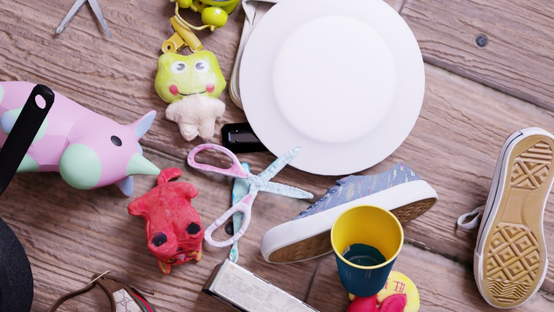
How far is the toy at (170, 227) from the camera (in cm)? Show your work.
Edges: (157, 177), (201, 258)
Real size across the line of sight ≈ 11.5 cm
Size in pixels = √((201 − 157)² + (258 − 177)²) = 92 px
Focal length ≈ 540 px
Depth = focal length × real size / size in pixels = 540 × 11.5 / 92 = 67.5 cm
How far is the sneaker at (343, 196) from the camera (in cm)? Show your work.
Edges: (260, 251), (429, 185)
Real size across the line of sight ≈ 23.3 cm
Size in pixels = √((429 − 260)² + (251 − 185)²) = 181 px
Depth = focal length × real size / size in pixels = 540 × 23.3 / 181 = 69.5 cm
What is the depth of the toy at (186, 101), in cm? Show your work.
Edges: (190, 54), (190, 141)
Real size across the line of sight ≈ 11.2 cm
Size in pixels = 141 − 54 = 87 px
Depth = focal length × real size / size in pixels = 540 × 11.2 / 87 = 69.5 cm
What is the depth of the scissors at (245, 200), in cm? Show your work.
Edges: (189, 152), (298, 151)
Real size across the line of sight ≈ 14.0 cm
Size in pixels = √((298 − 189)² + (152 − 151)²) = 109 px
Depth = focal length × real size / size in pixels = 540 × 14.0 / 109 = 69.4 cm
